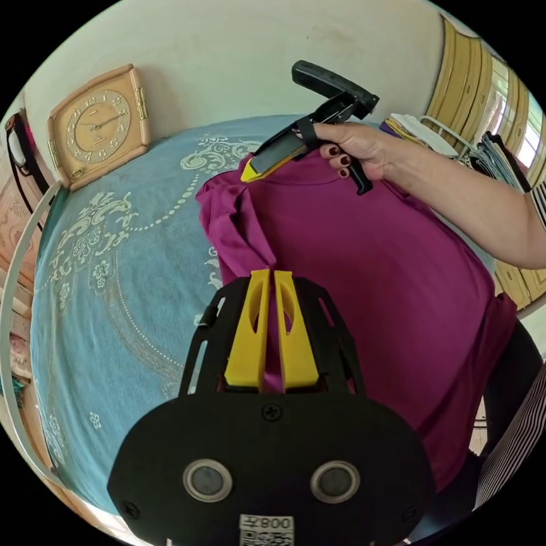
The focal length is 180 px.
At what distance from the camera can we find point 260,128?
0.563 m

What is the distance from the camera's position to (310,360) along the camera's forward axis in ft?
0.220

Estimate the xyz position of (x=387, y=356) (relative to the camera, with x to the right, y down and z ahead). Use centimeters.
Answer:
(16.6, 11.9, 20.6)

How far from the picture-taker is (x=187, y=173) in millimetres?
398

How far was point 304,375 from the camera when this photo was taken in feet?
0.203

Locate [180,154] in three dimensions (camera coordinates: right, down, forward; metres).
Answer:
(-0.299, -0.387, 0.455)

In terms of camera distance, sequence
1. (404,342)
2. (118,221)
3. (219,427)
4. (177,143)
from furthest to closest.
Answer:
(177,143) > (118,221) > (404,342) > (219,427)

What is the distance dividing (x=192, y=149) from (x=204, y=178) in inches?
8.91

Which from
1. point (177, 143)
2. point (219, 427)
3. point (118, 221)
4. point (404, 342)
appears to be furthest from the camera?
point (177, 143)

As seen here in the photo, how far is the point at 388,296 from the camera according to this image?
0.253m

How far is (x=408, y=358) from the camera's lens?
7.98 inches

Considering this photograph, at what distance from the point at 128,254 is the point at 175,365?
0.741 feet

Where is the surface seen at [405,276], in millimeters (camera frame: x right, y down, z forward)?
(249, 4, 277)

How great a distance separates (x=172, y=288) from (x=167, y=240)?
10.3 cm

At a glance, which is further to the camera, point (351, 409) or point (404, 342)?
point (404, 342)

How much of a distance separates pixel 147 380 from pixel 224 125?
0.871m

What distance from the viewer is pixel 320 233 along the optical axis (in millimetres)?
307

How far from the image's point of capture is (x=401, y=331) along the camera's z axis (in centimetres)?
22.5

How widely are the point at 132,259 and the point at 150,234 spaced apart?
0.060 metres

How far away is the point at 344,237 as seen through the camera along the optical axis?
309mm

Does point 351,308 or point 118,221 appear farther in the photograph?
point 118,221

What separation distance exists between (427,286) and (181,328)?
43.7 cm

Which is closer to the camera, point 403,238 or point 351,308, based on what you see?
point 351,308
